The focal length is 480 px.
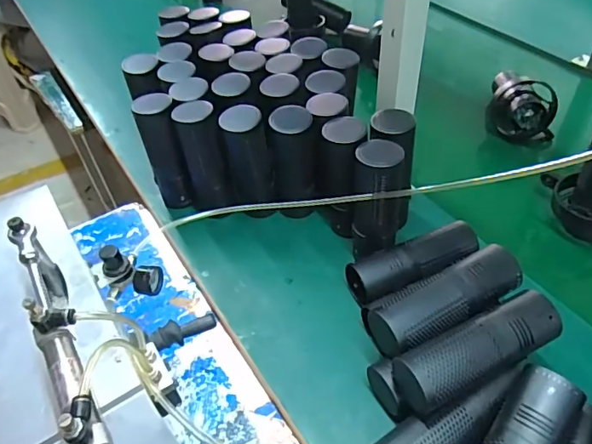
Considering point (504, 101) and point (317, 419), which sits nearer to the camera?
point (317, 419)

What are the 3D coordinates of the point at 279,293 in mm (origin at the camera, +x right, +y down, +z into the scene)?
(-21, 91, 616)

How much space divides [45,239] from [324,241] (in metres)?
0.342

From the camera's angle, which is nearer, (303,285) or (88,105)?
(303,285)

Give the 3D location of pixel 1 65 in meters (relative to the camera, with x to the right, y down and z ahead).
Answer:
(-1.245, -0.660, 2.035)

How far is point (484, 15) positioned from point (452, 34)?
119 millimetres

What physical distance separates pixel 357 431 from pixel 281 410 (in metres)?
0.086

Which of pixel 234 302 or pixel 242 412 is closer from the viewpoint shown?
pixel 242 412

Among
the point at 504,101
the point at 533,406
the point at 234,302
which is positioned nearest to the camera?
the point at 533,406

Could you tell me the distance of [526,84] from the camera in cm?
77.5

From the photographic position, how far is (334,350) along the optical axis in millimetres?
556

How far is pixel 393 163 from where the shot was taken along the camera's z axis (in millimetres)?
531

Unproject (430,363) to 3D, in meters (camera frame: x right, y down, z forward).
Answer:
(0.121, 0.127, 0.430)

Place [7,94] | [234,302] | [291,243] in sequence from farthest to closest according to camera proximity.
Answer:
[7,94] → [291,243] → [234,302]

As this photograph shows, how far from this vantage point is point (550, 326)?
1.505ft

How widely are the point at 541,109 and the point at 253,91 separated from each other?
454 millimetres

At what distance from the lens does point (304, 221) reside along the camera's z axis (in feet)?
2.273

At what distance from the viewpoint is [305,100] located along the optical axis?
0.633 meters

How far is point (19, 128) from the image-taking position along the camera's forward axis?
213.8cm

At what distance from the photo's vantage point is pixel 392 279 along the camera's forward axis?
0.560 meters

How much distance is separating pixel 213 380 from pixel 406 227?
0.331 m

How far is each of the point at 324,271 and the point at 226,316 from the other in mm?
139

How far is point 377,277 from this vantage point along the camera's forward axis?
1.839 feet
